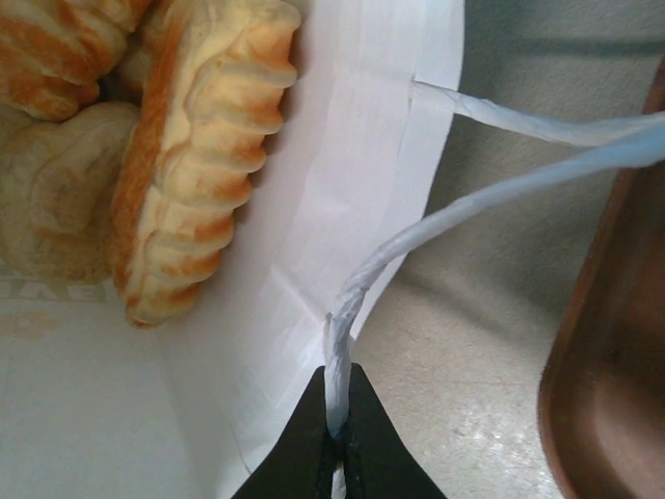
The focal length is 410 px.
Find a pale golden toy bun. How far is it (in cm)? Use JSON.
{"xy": [58, 166], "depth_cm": 17.8}
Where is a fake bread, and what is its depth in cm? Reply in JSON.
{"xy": [220, 75], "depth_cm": 13.7}
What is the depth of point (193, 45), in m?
0.142
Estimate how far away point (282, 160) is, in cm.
17.2
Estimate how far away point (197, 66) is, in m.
0.143
